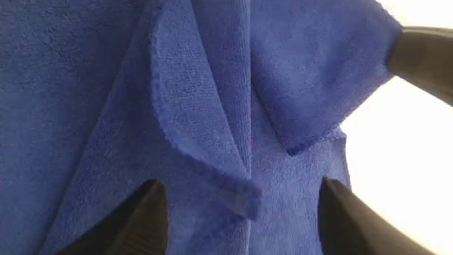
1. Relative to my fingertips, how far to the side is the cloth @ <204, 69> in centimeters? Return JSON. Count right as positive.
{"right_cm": -1.7}
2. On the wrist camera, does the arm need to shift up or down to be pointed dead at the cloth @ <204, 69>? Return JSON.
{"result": "up"}
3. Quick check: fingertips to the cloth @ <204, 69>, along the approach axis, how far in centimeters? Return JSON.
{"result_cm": 6.4}
